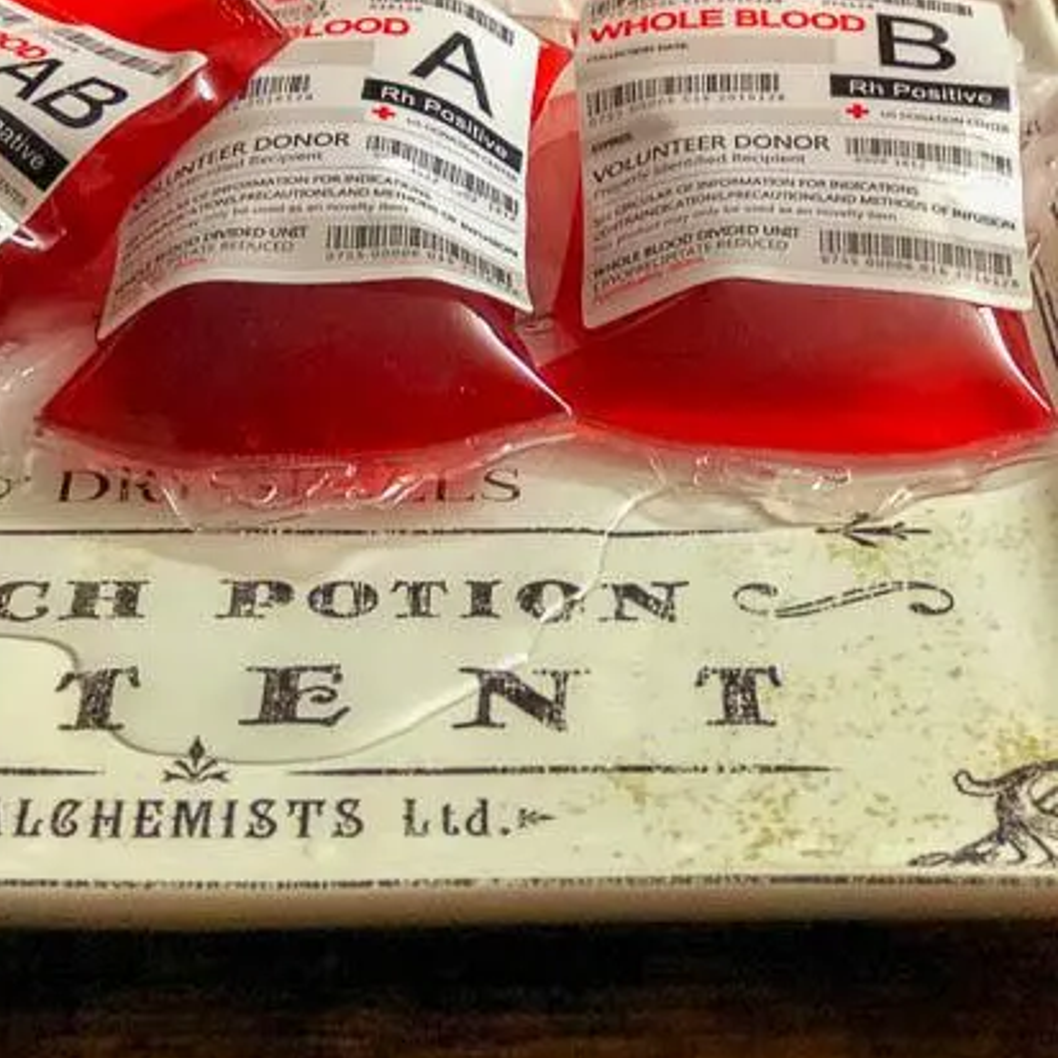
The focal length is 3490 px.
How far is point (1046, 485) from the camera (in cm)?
70.2
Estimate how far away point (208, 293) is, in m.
0.71
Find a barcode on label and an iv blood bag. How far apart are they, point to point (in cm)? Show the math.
Barcode on label: pixel (915, 254), depth ~ 71.8 cm
Iv blood bag: pixel (336, 265), depth ~ 71.2 cm
Gap in the image plane ~ 11.9 cm
Depth gap = 71.8 - 71.2 = 0.6 cm
Straight-line distance = sqrt(gap in the image plane**2 + depth gap**2) = sqrt(11.9**2 + 0.6**2) = 11.9 cm
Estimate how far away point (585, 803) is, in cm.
62.7
